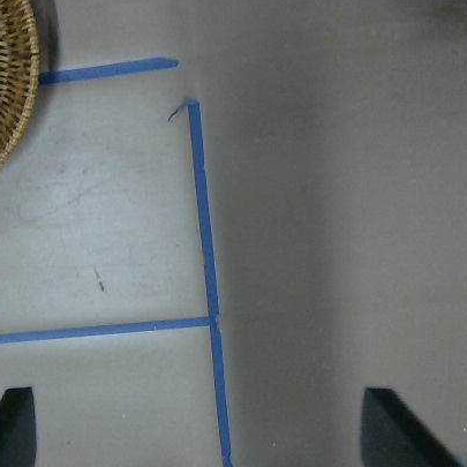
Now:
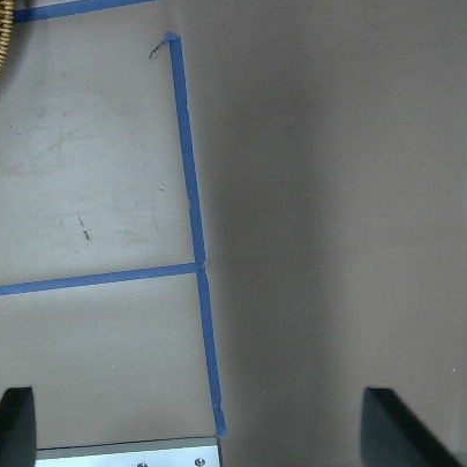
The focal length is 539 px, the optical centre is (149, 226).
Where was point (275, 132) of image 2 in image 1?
[289, 193]
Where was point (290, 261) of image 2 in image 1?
[301, 317]
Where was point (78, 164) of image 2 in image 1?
[96, 219]
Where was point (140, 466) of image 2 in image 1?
out of view
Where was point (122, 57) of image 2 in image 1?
[142, 118]
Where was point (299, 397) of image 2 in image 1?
[307, 450]
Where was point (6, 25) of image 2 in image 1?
[31, 90]
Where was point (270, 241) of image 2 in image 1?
[282, 298]
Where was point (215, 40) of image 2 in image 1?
[232, 105]
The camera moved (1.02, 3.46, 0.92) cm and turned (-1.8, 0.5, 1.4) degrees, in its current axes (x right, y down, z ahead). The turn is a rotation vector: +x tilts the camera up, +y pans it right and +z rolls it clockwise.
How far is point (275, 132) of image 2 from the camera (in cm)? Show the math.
In image 1: (289, 193)
Lens distortion: small
Corrected for the turn = (289, 193) rotated by (1.8, -0.5, -1.4) degrees = (283, 173)
Shift in y = 173 - 132 = 41 px
Pixels from centre = 173 - 226 = -53 px
Depth = (focal length * move down - pixels from centre * move ahead) / shift = (539 * 3.46 - (-53) * 0.92) / 41 = (1864.94 - (-48.76)) / 41 = 1913.7 / 41 = 46.7 cm
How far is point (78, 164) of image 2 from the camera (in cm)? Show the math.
In image 1: (96, 219)
Lens distortion: small
Corrected for the turn = (96, 219) rotated by (1.8, -0.5, -1.4) degrees = (91, 203)
Shift in y = 203 - 164 = 39 px
Pixels from centre = 203 - 226 = -23 px
Depth = (focal length * move down - pixels from centre * move ahead) / shift = (539 * 3.46 - (-23) * 0.92) / 39 = (1864.94 - (-21.16)) / 39 = 1886.1 / 39 = 48.4 cm
